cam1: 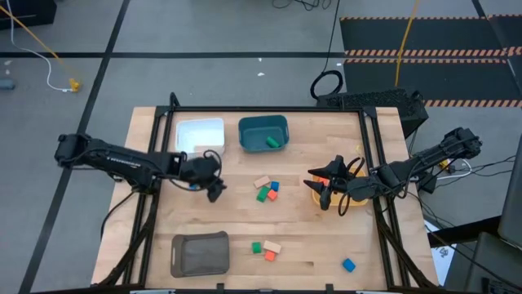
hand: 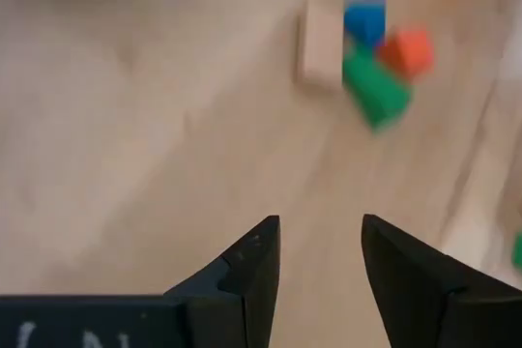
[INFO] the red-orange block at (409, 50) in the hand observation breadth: 0.036 m
